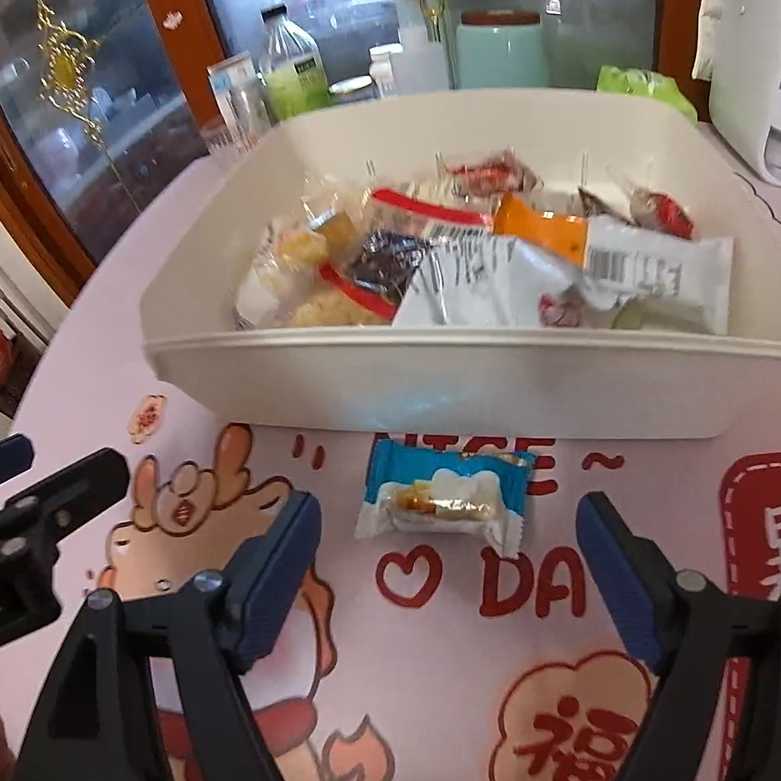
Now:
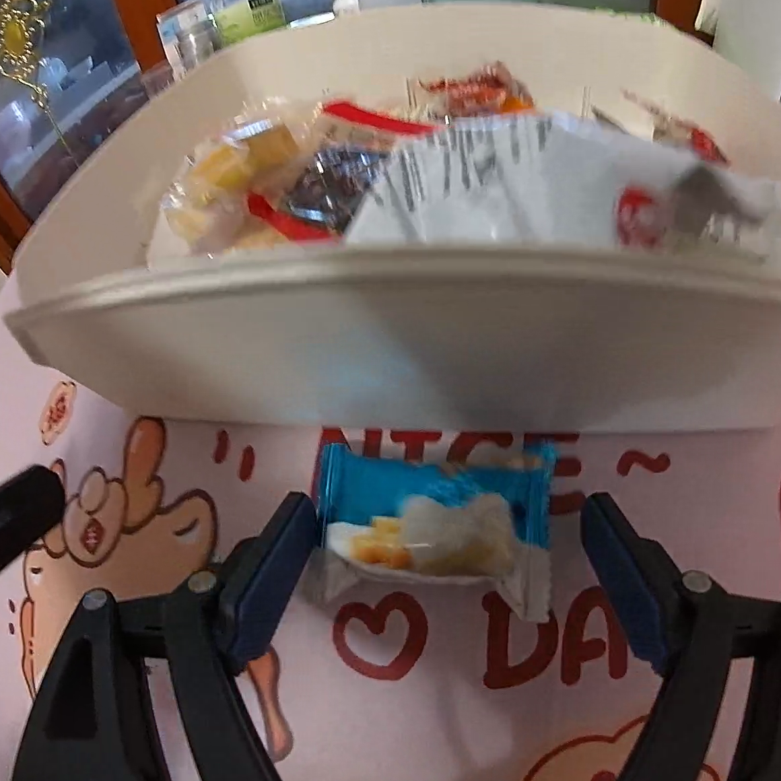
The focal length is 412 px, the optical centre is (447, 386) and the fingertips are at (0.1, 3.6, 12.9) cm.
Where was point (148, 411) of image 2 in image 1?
[237, 420]
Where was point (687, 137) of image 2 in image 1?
[654, 207]
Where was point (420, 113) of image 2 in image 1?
[447, 187]
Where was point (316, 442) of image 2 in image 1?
[370, 443]
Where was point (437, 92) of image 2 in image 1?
[459, 175]
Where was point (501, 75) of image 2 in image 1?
[508, 161]
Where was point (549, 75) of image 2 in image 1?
[552, 149]
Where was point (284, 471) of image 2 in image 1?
[346, 463]
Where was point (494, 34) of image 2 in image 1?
[506, 118]
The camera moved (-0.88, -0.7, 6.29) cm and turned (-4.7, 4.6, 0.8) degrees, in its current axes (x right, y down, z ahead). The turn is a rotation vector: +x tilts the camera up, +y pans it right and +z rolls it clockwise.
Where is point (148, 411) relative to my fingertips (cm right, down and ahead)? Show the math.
In image 1: (237, 420)
Lens distortion: too large to triangulate
Estimated depth ≈ 13.9 cm
Right of the camera ≈ -12.5 cm
Down from the camera ≈ 1.0 cm
Offset = (right, down, depth) - fingertips = (-12.5, 1.0, 13.9) - (0.1, 3.6, 12.9) = (-12.6, -2.6, 1.0) cm
Would closing now pinch that exact spot? no
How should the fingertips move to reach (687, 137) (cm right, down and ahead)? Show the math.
In image 1: (654, 207)
Lens distortion: too large to triangulate
Estimated depth ≈ 14.3 cm
Right of the camera ≈ 11.3 cm
Down from the camera ≈ -11.8 cm
Offset = (right, down, depth) - fingertips = (11.3, -11.8, 14.3) - (0.1, 3.6, 12.9) = (11.2, -15.4, 1.4) cm
Would closing now pinch that exact spot? no
